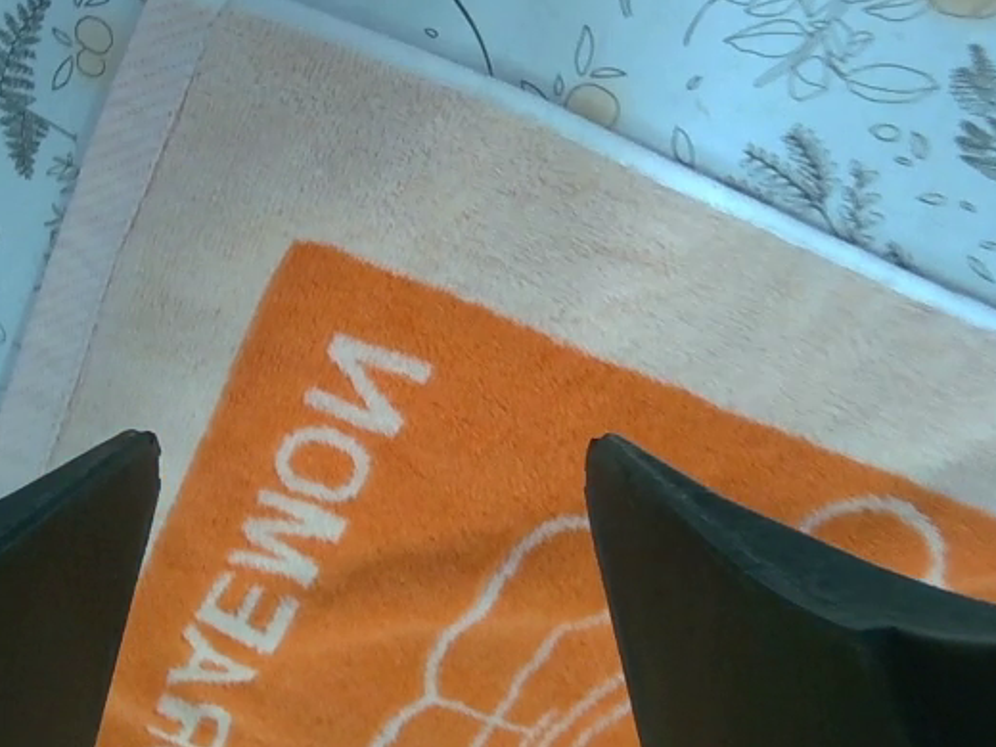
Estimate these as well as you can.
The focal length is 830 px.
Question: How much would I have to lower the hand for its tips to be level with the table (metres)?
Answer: 0.071

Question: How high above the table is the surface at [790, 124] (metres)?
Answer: 0.000

